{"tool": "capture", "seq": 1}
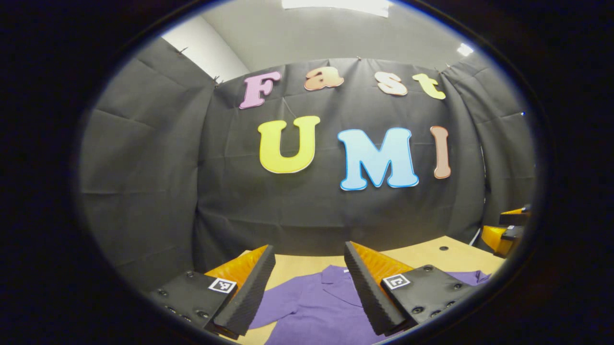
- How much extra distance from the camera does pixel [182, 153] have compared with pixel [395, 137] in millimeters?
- 131 mm
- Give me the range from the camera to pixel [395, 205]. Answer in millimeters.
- 668 mm
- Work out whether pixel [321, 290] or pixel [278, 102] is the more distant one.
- pixel [278, 102]
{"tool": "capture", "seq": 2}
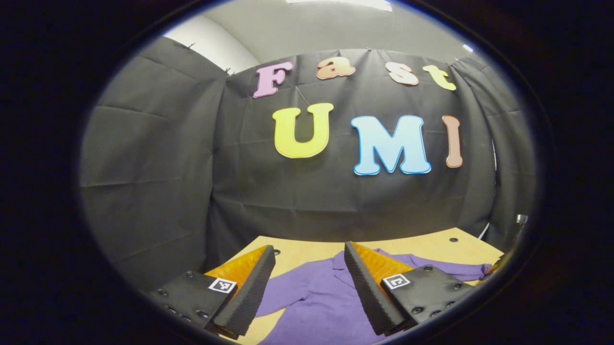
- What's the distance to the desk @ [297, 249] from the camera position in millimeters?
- 650 mm
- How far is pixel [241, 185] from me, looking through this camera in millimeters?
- 920 mm
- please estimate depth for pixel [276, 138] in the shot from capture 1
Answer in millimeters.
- 857 mm
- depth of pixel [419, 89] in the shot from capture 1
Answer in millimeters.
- 700 mm
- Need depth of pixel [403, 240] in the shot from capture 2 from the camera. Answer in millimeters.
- 619 mm
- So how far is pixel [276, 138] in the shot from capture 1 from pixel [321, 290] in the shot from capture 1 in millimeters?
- 876 mm
